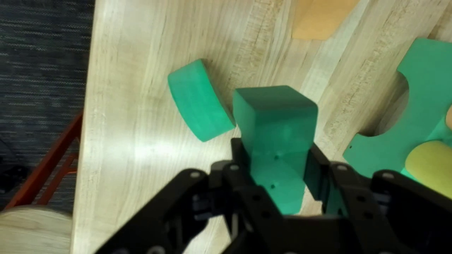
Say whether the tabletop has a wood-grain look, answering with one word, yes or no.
Yes
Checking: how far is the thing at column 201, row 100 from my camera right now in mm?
approximately 231 mm
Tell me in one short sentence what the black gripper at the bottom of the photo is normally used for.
It is used for grasping and holding objects.
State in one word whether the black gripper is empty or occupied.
Occupied
